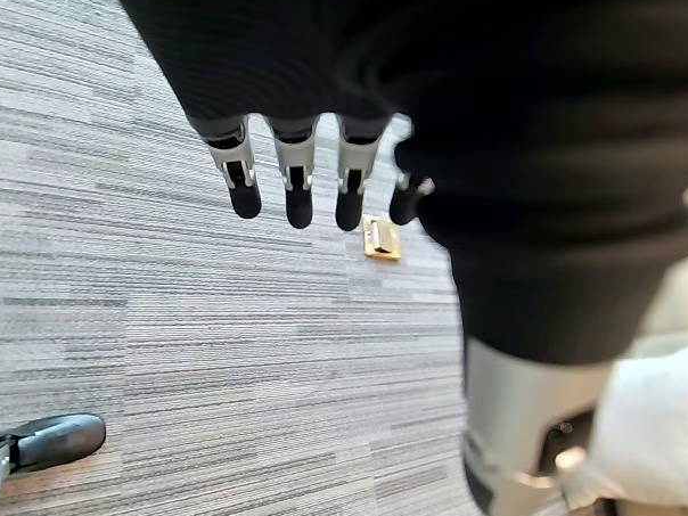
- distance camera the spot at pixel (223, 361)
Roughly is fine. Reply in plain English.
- From where the picture was taken, the spot at pixel (223, 361) is about 25 inches away.
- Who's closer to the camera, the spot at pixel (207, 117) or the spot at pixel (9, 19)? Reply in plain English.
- Between the spot at pixel (207, 117) and the spot at pixel (9, 19), the one closer to the camera is the spot at pixel (207, 117).
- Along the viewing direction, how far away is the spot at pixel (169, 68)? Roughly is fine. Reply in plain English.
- Relative to the camera, the spot at pixel (169, 68) sits at a depth of 3 inches.
